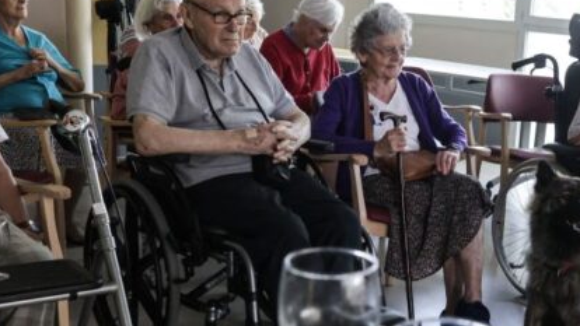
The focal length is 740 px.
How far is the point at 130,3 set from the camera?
5.14 m

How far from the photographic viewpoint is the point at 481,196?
255 centimetres

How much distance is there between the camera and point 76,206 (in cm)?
387

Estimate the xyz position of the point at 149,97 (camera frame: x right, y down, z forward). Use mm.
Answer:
(-411, -195, 2259)

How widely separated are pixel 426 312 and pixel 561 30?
14.8ft

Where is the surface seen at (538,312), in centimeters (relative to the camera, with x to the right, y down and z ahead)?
(80, 48, 230)

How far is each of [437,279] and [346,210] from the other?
1200 millimetres

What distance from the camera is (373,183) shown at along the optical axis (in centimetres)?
265

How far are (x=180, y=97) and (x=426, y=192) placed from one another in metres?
0.92

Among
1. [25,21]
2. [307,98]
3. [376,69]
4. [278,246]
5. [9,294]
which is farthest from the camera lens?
[25,21]

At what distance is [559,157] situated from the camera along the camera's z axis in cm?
282

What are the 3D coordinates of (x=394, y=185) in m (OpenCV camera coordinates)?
(0.37, 0.08, 2.62)

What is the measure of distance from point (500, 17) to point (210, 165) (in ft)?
18.3

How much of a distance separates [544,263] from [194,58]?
127 cm

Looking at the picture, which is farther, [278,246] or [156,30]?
[156,30]

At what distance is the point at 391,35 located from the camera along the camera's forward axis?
267 centimetres

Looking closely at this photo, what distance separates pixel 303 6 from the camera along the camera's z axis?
354cm

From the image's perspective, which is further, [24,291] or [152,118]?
[152,118]

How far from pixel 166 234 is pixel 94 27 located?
3.57 m

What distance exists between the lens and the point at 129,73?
234cm

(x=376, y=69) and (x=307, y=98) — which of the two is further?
(x=307, y=98)

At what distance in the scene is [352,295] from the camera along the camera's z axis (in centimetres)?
83

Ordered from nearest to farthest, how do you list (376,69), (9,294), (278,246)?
(9,294) → (278,246) → (376,69)
